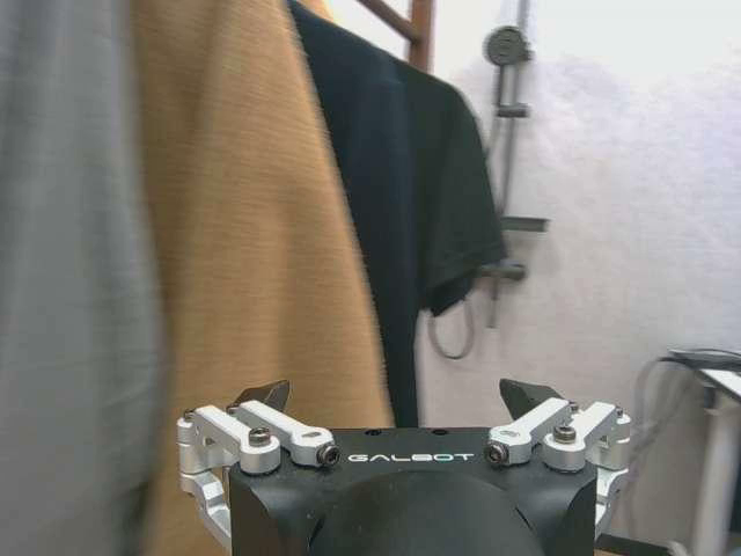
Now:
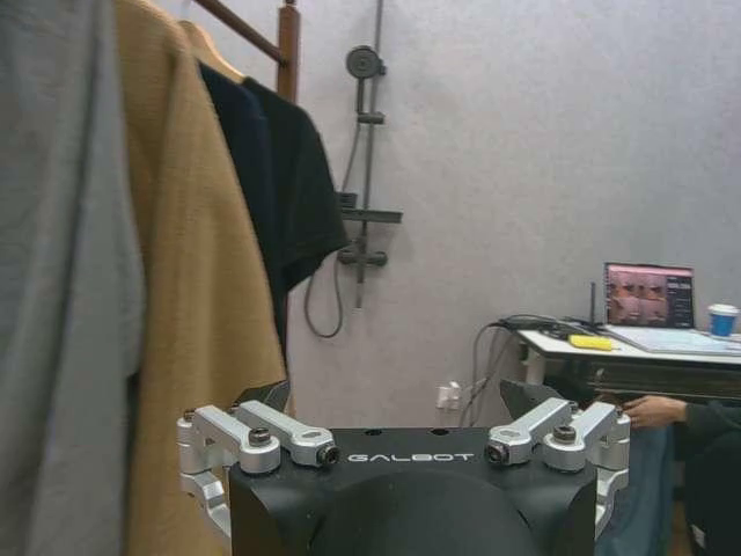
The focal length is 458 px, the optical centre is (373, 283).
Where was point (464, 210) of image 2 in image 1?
[627, 215]
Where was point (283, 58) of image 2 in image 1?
[414, 34]
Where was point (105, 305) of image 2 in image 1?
[75, 370]
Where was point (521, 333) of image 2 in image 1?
[706, 372]
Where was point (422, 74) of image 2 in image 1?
[575, 56]
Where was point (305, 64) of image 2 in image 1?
[437, 57]
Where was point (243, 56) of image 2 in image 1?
hidden
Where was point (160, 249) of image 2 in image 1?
[195, 269]
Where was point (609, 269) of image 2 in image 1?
out of view
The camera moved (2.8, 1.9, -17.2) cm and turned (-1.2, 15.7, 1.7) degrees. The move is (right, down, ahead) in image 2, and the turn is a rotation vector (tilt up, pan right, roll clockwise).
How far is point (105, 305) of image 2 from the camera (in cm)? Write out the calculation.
Same point in image 1: (75, 370)
Lens distortion: small
Corrected for the turn = (75, 370) rotated by (1.2, -15.7, -1.7) degrees = (-143, 395)
Parallax in x = -143 - 105 = -248 px
Pixels from centre = -143 - 373 = -516 px
Depth = (focal length * move right - pixels from centre * move ahead) / parallax = (458 * 2.8 - (-516) * (-17.2)) / (-248) = (1282.4 - 8875.2) / (-248) = -7592.8 / (-248) = 30.6 cm
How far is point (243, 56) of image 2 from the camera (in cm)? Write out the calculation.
Same point in image 1: hidden, so can't triangulate
Depth ≈ 174.2 cm
